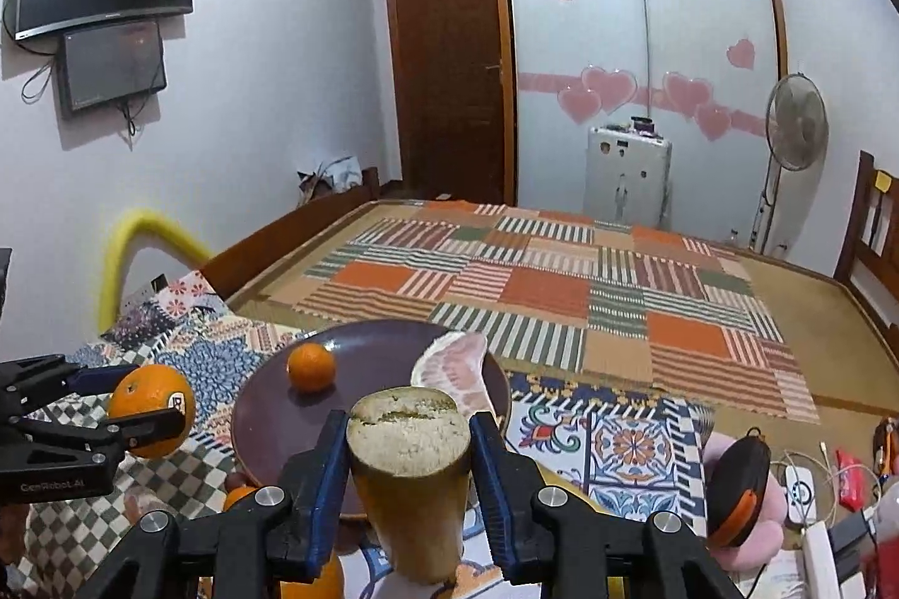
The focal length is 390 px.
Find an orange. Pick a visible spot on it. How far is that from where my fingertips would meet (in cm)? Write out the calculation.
Where the fingertips would meet: at (409, 436), depth: about 12.9 cm
Orange: at (310, 364), depth: about 27.8 cm
Ahead = object depth - fingertip depth = 27.8 - 12.9 = 14.9 cm
Right of the fingertips: about -7.0 cm
Down from the fingertips: about -1.1 cm
Total distance = sqrt(ahead^2 + right^2 + down^2) = sqrt(14.9^2 + (-7.0)^2 + (-1.1)^2) = 16.5 cm
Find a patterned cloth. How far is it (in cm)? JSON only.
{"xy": [569, 293], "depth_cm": 76.1}
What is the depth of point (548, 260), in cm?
89.5
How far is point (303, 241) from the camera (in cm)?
108.4
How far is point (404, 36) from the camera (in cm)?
217.0
